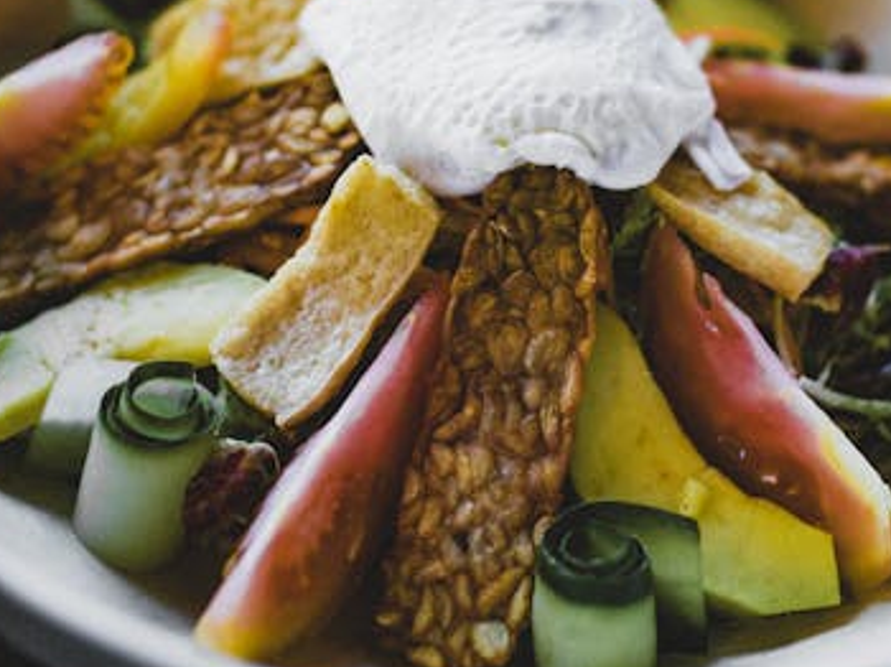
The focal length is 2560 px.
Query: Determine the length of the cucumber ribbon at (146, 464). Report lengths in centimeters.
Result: close to 3.5 centimetres
